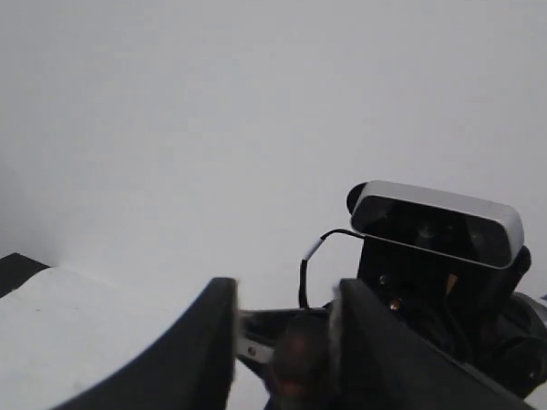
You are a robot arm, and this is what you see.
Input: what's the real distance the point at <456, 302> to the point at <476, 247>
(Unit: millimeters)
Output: They're about 39 mm apart.
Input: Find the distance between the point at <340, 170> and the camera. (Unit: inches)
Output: I'd estimate 21.7 in.
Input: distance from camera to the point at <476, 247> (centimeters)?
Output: Roughly 19.8 cm.
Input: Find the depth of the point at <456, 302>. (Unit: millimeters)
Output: Its depth is about 225 mm.
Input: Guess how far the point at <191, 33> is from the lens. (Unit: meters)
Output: Looks like 0.540 m.
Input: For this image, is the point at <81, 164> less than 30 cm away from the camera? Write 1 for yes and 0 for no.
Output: 0
